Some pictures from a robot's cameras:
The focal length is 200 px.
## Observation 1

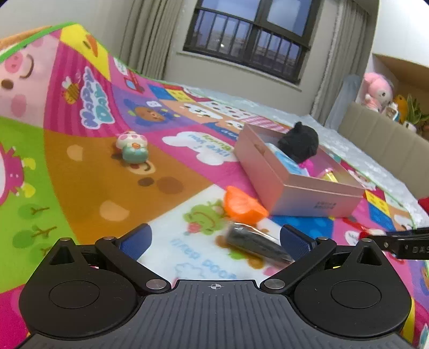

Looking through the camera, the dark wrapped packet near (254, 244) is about nineteen centimetres away.
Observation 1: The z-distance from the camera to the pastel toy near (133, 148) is twenty-six centimetres.
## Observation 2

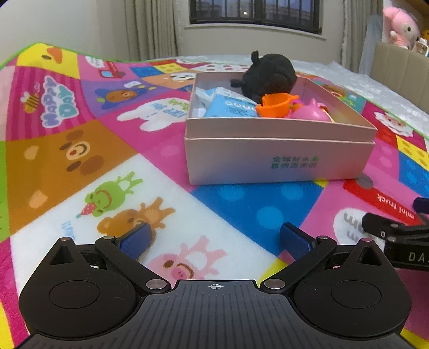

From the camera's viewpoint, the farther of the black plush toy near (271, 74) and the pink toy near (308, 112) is the black plush toy.
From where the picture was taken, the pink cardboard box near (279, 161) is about seventeen centimetres away.
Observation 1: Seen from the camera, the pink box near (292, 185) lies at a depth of twenty-four centimetres.
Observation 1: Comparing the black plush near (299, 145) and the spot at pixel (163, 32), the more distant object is the spot at pixel (163, 32).
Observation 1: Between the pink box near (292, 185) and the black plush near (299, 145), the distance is fourteen centimetres.
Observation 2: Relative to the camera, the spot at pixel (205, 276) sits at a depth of twelve centimetres.
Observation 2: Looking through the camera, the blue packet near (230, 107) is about twenty-one centimetres away.
